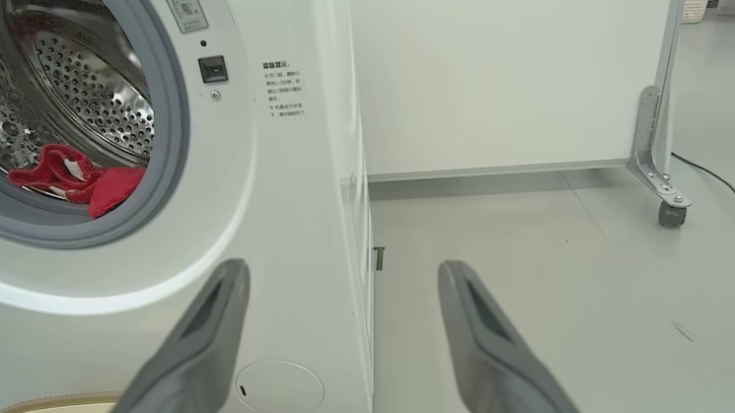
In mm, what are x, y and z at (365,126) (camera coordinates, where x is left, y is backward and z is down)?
(5, -1036, -167)

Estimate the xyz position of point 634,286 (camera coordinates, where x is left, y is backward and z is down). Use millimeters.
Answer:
(-429, -813, 130)

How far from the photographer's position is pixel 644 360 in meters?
0.676

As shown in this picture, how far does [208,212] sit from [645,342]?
62.6 cm

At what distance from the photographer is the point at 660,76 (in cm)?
97.5

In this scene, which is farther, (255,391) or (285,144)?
(255,391)

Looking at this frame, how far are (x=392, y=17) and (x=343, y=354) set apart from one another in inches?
25.78

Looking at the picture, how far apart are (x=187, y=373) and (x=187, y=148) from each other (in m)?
0.388

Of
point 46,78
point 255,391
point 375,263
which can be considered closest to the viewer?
point 255,391

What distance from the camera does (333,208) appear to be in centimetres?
43.7

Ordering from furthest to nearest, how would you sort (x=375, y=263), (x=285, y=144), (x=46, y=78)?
(x=375, y=263) → (x=46, y=78) → (x=285, y=144)

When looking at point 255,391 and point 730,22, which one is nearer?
point 255,391

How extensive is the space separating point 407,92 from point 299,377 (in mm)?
642

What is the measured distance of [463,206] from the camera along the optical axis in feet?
3.555

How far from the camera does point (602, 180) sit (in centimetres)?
114.0

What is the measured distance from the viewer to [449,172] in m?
1.094

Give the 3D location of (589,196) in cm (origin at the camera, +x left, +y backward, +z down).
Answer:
(-47.1, -108.0, -1.9)

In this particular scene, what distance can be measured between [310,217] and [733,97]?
160.9cm

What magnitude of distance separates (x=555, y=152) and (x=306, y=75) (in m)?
0.816

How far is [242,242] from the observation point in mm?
452

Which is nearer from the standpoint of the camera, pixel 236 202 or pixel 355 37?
pixel 236 202

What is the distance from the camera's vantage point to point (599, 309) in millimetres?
775

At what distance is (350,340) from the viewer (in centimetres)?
51.6
